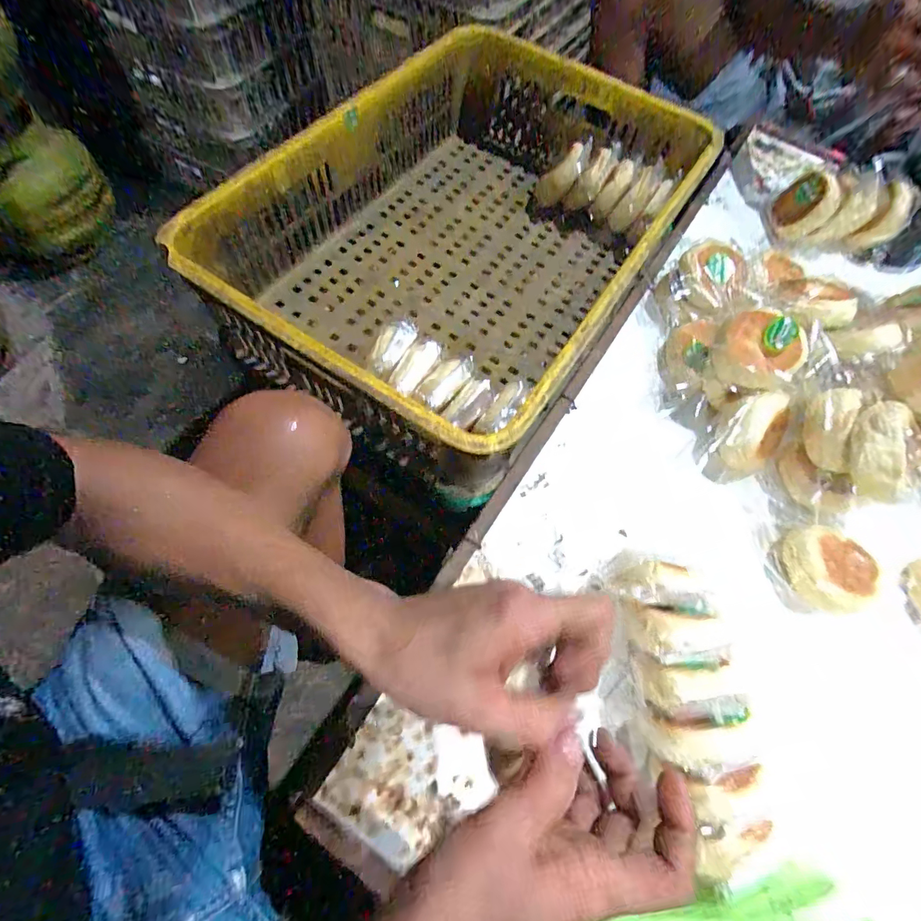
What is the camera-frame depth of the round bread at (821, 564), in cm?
46.5
